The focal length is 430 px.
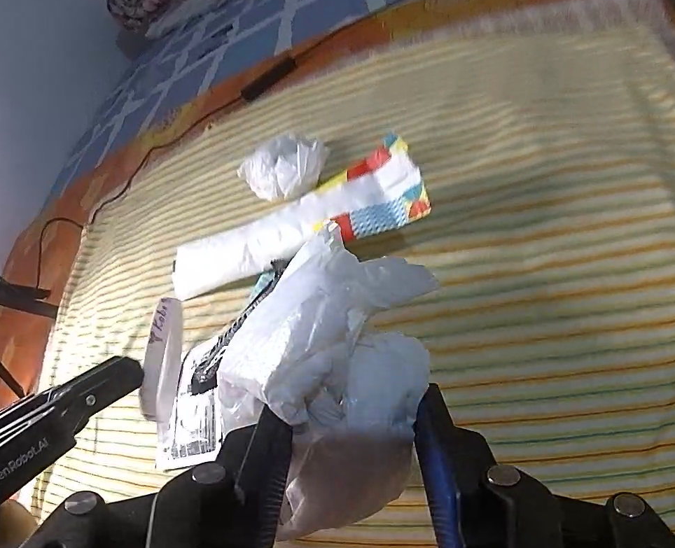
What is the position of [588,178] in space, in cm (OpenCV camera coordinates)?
(13.4, -5.1, 19.8)

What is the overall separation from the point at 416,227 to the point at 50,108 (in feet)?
3.881

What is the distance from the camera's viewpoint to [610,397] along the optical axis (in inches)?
5.79

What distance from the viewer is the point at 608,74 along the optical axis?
0.223 meters

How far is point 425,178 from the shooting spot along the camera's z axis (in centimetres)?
25.0

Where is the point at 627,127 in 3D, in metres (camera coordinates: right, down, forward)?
(0.169, -0.087, 0.200)

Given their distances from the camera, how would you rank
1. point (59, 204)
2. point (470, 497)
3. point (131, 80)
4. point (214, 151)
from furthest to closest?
1. point (131, 80)
2. point (59, 204)
3. point (214, 151)
4. point (470, 497)

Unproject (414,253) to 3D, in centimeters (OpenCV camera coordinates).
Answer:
(4.1, -1.1, 22.7)

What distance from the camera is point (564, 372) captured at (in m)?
0.162

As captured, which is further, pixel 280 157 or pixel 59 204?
pixel 59 204

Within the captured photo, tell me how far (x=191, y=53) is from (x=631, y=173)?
0.875m

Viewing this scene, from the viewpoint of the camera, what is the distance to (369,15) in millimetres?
434

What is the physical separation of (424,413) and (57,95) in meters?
1.301

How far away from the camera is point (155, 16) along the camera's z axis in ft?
3.450

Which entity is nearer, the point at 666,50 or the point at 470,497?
the point at 470,497

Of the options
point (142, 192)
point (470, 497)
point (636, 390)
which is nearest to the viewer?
point (470, 497)

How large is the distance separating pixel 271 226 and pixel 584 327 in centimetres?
17.5

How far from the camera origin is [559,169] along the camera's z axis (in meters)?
0.209

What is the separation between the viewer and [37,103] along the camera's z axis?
898 mm

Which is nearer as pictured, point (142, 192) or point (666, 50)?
point (666, 50)

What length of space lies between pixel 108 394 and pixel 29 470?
0.245ft

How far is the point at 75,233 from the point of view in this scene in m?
0.542

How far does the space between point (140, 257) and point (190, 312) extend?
115 mm
